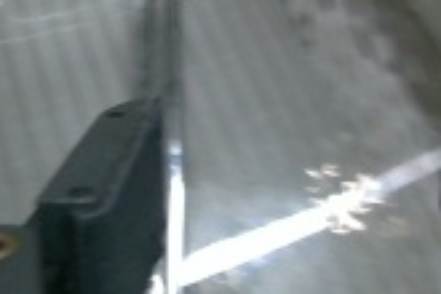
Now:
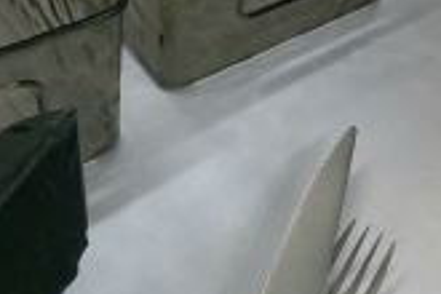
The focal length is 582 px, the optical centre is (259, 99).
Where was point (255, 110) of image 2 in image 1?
out of view
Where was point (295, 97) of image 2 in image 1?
out of view
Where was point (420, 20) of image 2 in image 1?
out of view
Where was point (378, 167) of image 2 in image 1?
out of view
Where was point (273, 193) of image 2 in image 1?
out of view
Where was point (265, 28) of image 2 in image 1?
out of view
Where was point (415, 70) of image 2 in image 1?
out of view
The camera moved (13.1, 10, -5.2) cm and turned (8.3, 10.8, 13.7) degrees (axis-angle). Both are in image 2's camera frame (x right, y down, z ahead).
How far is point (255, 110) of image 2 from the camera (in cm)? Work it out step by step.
In image 1: out of view, so can't triangulate
Depth ≈ 26.6 cm
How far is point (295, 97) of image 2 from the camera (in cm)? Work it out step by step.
In image 1: out of view, so can't triangulate
Depth ≈ 27.6 cm
